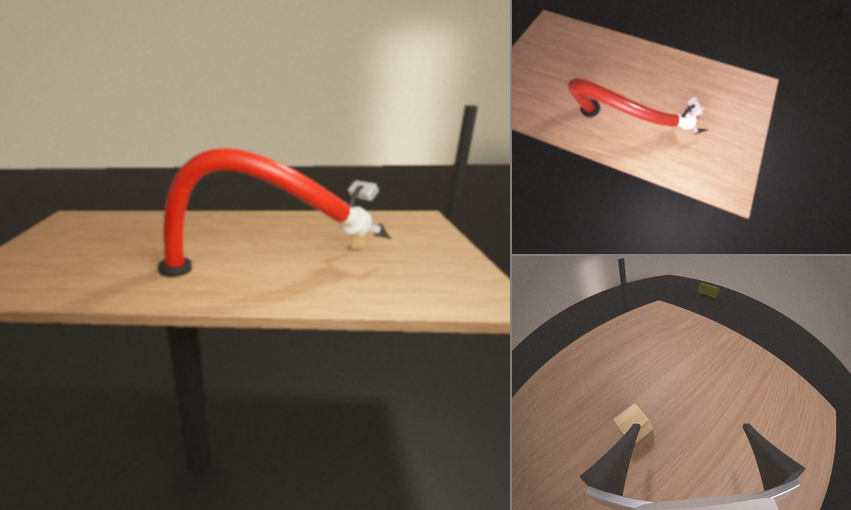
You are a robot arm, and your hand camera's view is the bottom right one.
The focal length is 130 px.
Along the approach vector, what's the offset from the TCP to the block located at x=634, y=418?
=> Ignoring sideways offset, the block located at x=634, y=418 is ahead of the fingertips along the approach axis by 2.4 centimeters.
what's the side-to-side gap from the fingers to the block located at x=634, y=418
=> The arm's lateral step to align the jaws with the block located at x=634, y=418 is 6.4 centimeters left.
